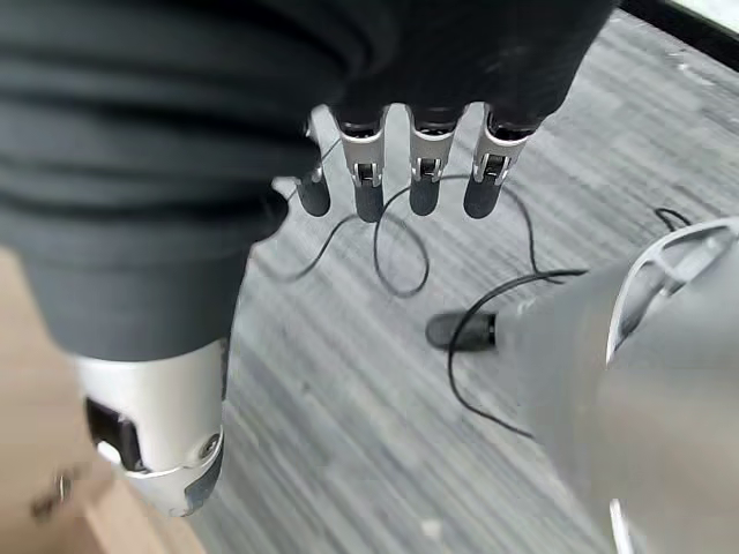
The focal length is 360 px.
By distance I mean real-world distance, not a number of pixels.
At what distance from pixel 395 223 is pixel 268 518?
23.21 inches

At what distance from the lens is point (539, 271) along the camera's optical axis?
1.892 ft

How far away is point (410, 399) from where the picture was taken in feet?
2.005

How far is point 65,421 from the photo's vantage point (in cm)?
54.9

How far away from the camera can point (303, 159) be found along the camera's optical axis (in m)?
0.060

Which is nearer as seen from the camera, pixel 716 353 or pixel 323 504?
pixel 716 353

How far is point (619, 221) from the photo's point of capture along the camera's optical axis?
551mm

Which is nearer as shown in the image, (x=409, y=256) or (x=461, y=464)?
(x=461, y=464)

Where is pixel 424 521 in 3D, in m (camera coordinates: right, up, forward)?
(0.116, -0.363, 0.575)

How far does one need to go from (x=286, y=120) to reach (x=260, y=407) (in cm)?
70.8

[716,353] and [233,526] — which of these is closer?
[716,353]

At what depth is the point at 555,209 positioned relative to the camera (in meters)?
0.584

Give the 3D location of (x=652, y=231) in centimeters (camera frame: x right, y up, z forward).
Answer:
(44.8, 9.2, 53.4)

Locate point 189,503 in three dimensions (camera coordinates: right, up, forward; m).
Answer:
(-0.031, -0.041, 0.070)

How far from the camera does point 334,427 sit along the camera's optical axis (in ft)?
2.113

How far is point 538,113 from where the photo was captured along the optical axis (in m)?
0.095

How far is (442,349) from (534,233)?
240 mm

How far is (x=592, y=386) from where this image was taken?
19.3 cm

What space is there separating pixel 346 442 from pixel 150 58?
662 millimetres

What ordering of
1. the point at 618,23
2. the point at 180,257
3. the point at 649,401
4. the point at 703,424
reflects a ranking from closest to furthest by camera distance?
the point at 180,257, the point at 703,424, the point at 649,401, the point at 618,23

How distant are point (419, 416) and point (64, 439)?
1.867ft

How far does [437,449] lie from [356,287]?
30.8cm

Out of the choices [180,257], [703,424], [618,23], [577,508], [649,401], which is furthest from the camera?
[618,23]
